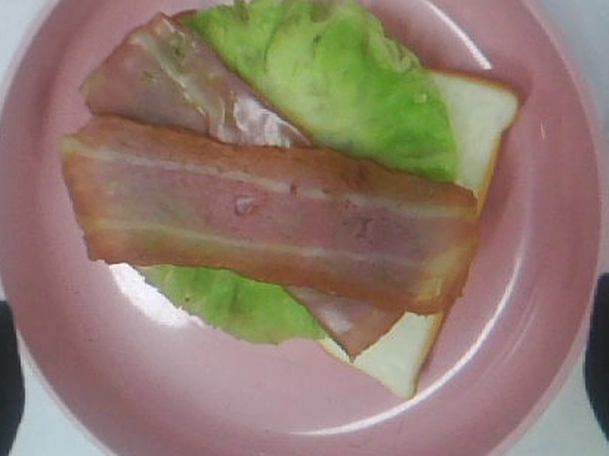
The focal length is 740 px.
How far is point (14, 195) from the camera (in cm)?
25.9
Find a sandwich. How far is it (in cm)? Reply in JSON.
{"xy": [271, 157], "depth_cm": 23.5}
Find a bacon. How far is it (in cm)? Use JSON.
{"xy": [327, 220], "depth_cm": 23.1}
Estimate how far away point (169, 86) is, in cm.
24.0
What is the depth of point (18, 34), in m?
0.280
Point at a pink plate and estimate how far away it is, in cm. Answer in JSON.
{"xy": [252, 430], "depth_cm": 27.3}
